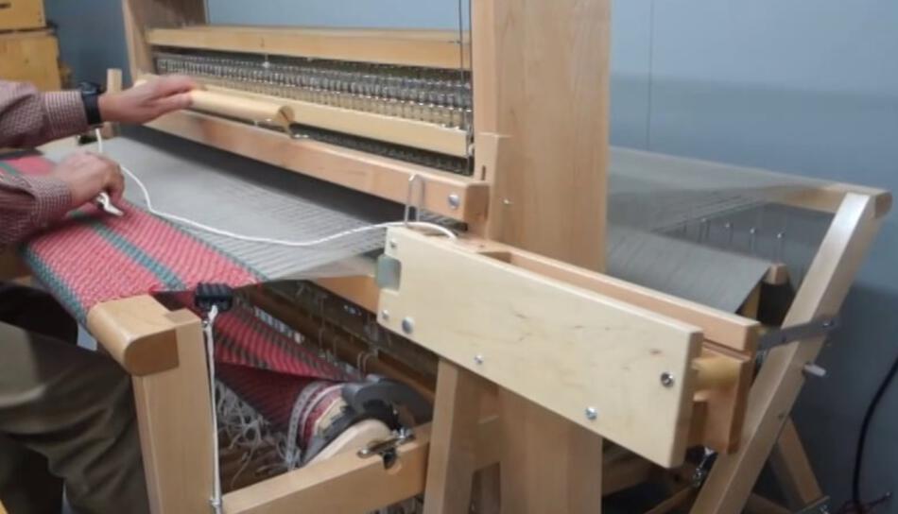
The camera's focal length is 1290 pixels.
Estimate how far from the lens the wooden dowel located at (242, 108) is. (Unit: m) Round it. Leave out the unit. 2.1
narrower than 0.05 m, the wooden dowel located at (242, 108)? Yep
